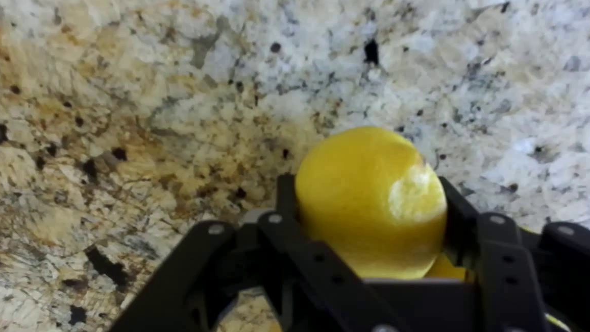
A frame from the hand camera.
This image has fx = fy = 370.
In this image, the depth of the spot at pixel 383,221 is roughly 5.1 inches.
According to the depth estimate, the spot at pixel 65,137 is 7.1 inches from the camera.
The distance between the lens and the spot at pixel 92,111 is 6.9 inches.
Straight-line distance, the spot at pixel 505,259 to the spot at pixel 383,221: 1.6 inches.
